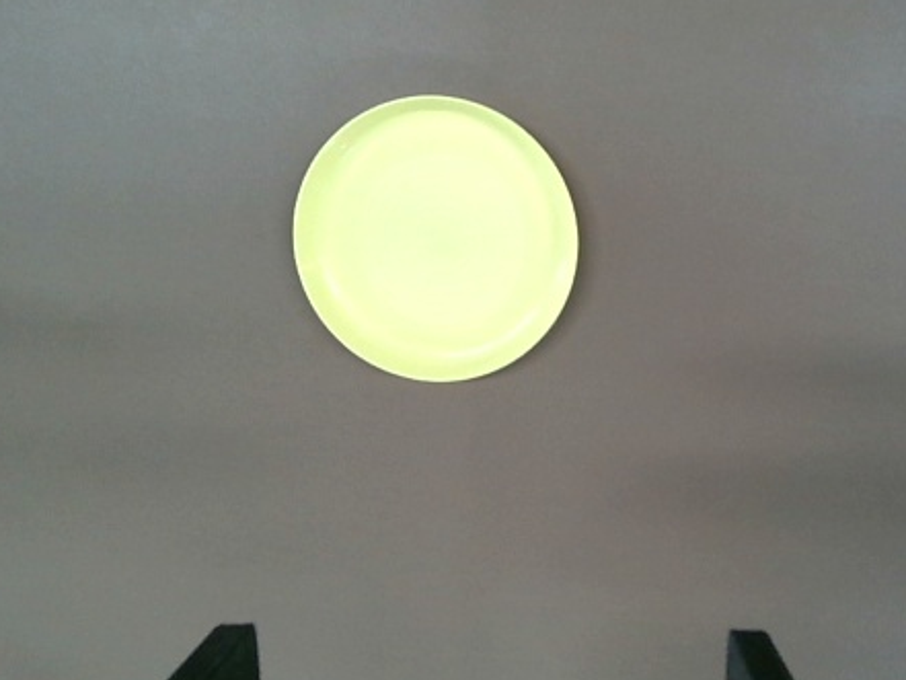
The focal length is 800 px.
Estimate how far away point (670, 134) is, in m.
0.52
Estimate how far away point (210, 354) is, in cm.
55.6
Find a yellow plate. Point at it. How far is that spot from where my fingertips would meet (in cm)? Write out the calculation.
Where the fingertips would meet: at (501, 650), depth ~ 16.4 cm
Yellow plate: at (436, 243), depth ~ 53.1 cm
Ahead = object depth - fingertip depth = 53.1 - 16.4 = 36.7 cm
Right of the fingertips ~ -6.7 cm
Down from the fingertips ~ -13.8 cm
Distance = sqrt(ahead**2 + right**2 + down**2) = sqrt(36.7**2 + (-6.7)**2 + (-13.8)**2) = 39.8 cm
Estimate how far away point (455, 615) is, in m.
0.60
